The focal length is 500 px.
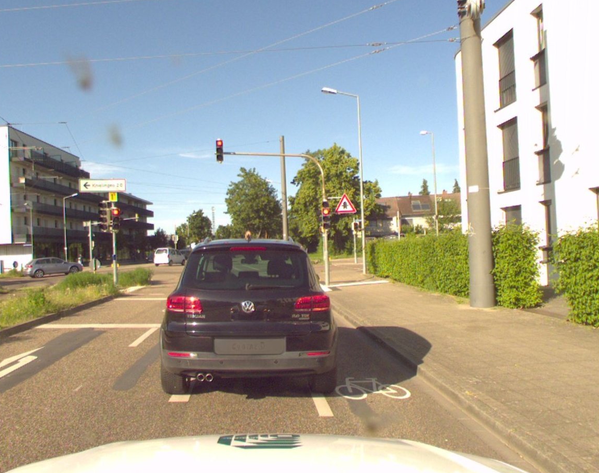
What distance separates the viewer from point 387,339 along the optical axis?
7930 millimetres

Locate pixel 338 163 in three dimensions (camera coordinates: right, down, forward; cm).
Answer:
(353, -720, 5095)

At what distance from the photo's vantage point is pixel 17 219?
55.9 m

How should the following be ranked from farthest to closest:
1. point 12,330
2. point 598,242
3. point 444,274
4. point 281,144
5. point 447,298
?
point 281,144, point 444,274, point 447,298, point 12,330, point 598,242

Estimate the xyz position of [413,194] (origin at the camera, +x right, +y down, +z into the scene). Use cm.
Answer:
(1676, -623, 7900)

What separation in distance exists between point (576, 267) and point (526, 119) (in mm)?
9398

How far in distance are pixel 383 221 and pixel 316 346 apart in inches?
2699

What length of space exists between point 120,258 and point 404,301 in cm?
6787

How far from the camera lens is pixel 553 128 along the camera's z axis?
15.2 meters

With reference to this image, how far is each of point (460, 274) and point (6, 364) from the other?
1039 centimetres

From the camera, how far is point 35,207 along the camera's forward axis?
196ft

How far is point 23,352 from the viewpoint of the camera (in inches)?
284

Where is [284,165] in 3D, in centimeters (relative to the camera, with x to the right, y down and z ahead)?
(-189, -724, 5205)

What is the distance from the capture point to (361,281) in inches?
798

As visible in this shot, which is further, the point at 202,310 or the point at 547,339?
the point at 547,339

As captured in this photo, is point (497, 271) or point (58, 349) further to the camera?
point (497, 271)

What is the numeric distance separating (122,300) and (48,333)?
19.6 feet

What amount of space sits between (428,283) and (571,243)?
6588 mm

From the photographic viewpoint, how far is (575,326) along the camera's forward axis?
8319mm

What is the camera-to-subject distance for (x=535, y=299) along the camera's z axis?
10.8 meters

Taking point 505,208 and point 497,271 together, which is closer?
point 497,271

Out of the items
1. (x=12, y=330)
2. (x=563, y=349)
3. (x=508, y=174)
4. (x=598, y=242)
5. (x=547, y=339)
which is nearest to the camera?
(x=563, y=349)

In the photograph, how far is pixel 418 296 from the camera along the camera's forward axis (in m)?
13.9
